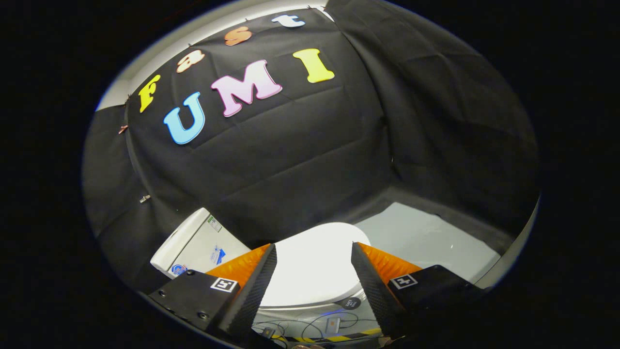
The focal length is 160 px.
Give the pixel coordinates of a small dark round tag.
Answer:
(349, 303)

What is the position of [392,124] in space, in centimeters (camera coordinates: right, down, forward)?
(44.6, -37.2, 77.8)

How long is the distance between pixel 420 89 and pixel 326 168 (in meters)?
0.714

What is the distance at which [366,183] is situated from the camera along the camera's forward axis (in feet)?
3.101

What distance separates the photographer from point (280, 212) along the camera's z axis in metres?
0.921

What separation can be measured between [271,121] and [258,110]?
0.099 meters

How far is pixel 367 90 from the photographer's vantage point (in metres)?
0.739

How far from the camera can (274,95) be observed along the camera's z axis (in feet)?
2.278

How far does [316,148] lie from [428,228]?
0.760 m

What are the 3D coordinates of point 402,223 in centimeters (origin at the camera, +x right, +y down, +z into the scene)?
(47.3, 26.4, 73.8)

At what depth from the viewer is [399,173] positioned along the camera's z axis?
0.898m

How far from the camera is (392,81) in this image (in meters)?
0.627

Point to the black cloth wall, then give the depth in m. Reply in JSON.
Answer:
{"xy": [290, 160], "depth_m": 0.819}

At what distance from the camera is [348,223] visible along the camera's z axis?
997mm

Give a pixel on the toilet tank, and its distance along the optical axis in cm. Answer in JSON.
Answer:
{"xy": [196, 245], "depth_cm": 34.1}

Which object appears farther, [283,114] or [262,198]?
[262,198]

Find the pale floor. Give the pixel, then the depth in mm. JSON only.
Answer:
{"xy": [426, 237], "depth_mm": 574}

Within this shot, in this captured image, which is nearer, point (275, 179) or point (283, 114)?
point (283, 114)

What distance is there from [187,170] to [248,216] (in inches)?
20.34

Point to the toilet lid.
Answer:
[315,264]

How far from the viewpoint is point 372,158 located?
0.888 metres
